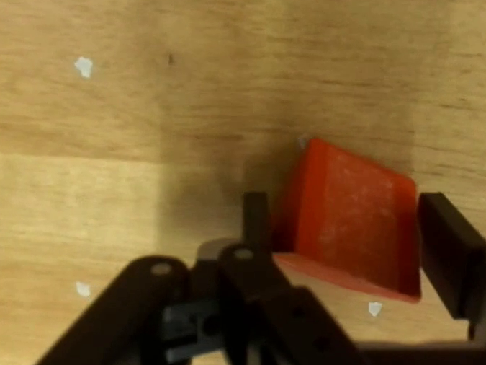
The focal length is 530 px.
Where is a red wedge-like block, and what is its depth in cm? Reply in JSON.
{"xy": [362, 219], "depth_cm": 15.9}
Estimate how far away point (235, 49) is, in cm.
15.9
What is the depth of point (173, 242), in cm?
18.0
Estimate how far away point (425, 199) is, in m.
0.160
